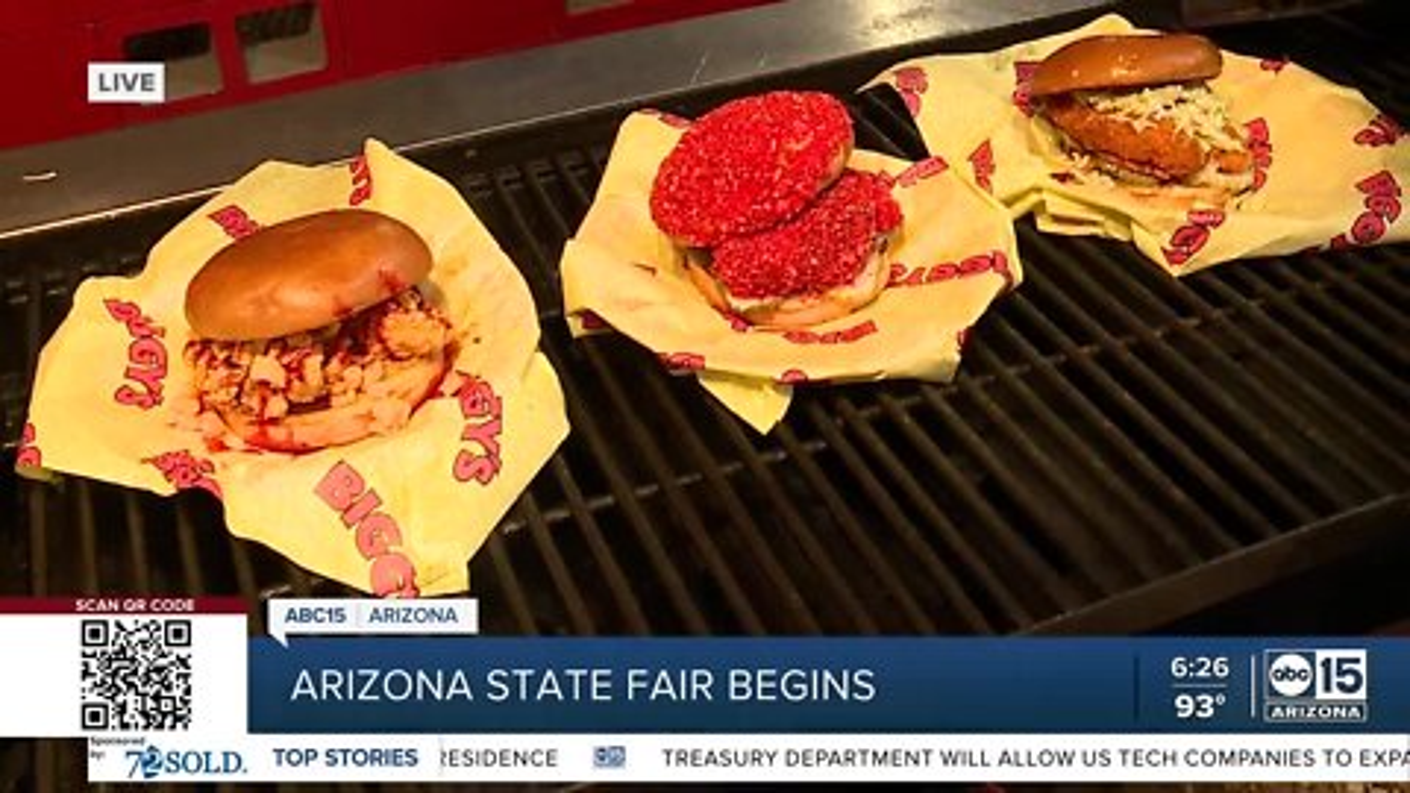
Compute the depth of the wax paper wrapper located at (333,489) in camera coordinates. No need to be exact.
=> Approximately 102 cm.
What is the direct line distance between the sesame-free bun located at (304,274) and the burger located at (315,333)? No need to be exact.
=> Best guess: 4 cm.
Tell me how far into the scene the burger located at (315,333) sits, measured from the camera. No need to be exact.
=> That's 108 cm.
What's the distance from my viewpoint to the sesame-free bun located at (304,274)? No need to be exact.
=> Maybe 104 cm.
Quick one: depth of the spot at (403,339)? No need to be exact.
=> Depth: 108 cm.
